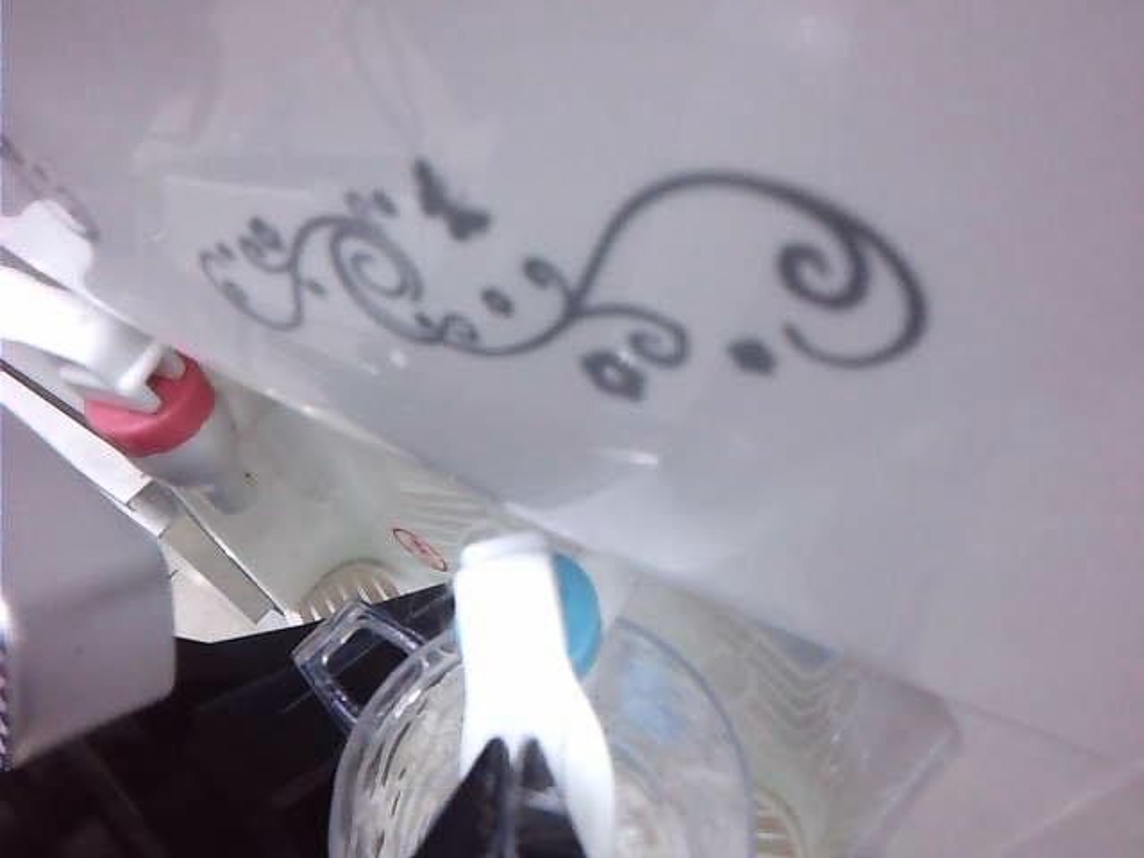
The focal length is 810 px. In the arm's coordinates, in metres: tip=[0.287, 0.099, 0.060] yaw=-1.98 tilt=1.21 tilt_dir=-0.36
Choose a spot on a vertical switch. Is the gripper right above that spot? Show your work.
Vertical switch: at (519, 660)
Where the gripper would land: (511, 751)
Error right in the picture: about 0.000 m
Error up in the picture: about 0.012 m
Picture right, in the arm's axes = (cos(yaw), sin(yaw)) = (cos(-1.98), sin(-1.98)) = (-0.398, -0.917)
Picture up, in the arm's axes = (-sin(yaw), cos(yaw)) = (0.917, -0.398)
Move = error right * picture right + error up * picture up = 0.000 * (-0.398, -0.917) + 0.012 * (0.917, -0.398) = (0.011, -0.005) m
Target = tip + move = (0.287, 0.099) + (0.011, -0.005) = (0.298, 0.094) m
Distance to move = sqrt(0.011^2 + (-0.005)^2) = 0.012 m
Lined up (within 0.02 m)? 0.012 < 0.02, so yes
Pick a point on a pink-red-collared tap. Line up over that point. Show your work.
Pink-red-collared tap: at (143, 408)
Where the gripper would land: (511, 751)
Error right in the picture: about -0.090 m
Error up in the picture: about 0.077 m
Picture right, in the arm's axes = (cos(yaw), sin(yaw)) = (cos(-1.98), sin(-1.98)) = (-0.398, -0.917)
Picture up, in the arm's axes = (-sin(yaw), cos(yaw)) = (0.917, -0.398)
Move = error right * picture right + error up * picture up = -0.090 * (-0.398, -0.917) + 0.077 * (0.917, -0.398) = (0.106, 0.052) m
Target = tip + move = (0.287, 0.099) + (0.106, 0.052) = (0.393, 0.151) m
Distance to move = sqrt(0.106^2 + 0.052^2) = 0.118 m
Lined up already (within 0.02 m)? 0.118 >= 0.02, so no
